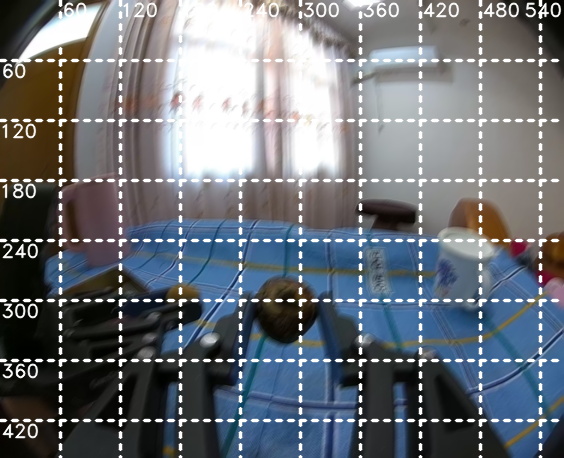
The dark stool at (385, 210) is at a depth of 71 in.
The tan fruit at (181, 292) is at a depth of 6 in.
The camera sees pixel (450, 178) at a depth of 66 in.
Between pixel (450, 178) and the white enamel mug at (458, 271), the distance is 87 in.
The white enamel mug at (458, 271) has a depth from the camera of 9 in.
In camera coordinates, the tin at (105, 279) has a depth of 11 in.
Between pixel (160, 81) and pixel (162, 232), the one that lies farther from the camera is pixel (160, 81).
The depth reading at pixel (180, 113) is 37 in.
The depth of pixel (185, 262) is 16 in.
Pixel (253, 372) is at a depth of 7 in.
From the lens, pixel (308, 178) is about 72 in away.
